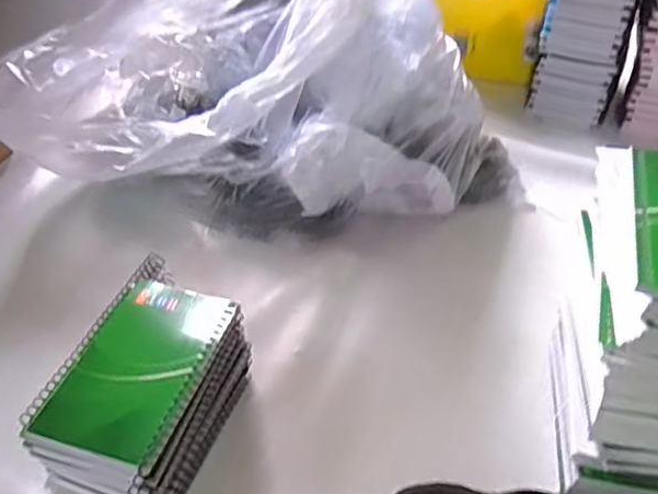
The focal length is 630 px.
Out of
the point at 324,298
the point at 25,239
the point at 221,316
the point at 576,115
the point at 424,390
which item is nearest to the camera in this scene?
the point at 221,316

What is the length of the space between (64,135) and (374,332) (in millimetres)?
342

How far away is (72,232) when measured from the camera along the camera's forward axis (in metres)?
0.64

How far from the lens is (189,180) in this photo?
63.6cm

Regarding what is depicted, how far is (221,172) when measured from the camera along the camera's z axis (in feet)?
2.01

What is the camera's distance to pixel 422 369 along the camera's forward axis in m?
0.51

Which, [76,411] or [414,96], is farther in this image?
[414,96]

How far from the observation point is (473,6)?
0.78 m

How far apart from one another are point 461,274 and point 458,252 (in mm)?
29

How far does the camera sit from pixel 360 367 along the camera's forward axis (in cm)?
51.3

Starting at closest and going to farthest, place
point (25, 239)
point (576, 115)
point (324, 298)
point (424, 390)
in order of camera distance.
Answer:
point (424, 390) < point (324, 298) < point (25, 239) < point (576, 115)

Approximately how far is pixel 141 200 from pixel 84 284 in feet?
0.39

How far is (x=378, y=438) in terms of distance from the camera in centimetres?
46.6

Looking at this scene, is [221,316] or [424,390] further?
[424,390]

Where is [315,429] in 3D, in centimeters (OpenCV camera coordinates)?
(-0.9, 13.3, 46.9)

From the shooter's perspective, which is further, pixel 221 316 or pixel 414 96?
pixel 414 96

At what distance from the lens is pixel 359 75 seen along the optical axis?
606 millimetres

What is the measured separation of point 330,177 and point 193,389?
0.868 feet

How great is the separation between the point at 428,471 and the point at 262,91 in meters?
0.31

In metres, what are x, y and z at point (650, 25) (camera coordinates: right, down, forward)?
(0.355, -0.244, 0.683)

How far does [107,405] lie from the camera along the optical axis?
38.9 centimetres

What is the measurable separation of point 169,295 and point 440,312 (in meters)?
0.23

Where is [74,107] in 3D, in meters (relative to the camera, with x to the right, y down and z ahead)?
(-0.242, -0.133, 0.597)
